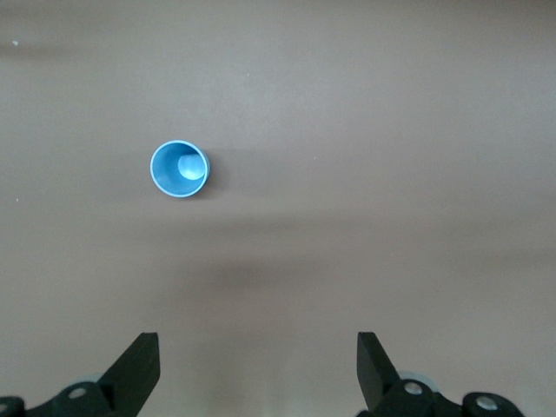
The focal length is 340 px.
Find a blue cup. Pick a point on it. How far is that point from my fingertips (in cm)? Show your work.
Where the fingertips would meet: pixel (259, 339), depth ≈ 16.4 cm
Blue cup: pixel (180, 167), depth ≈ 56.1 cm
Forward = object depth - fingertip depth = 56.1 - 16.4 = 39.7 cm
Right of the fingertips ≈ -15.7 cm
Down from the fingertips ≈ -13.7 cm
Distance = sqrt(forward^2 + right^2 + down^2) = sqrt(39.7^2 + (-15.7)^2 + (-13.7)^2) = 44.8 cm
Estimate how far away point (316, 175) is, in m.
0.585
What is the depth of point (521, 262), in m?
0.652
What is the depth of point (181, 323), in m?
0.628
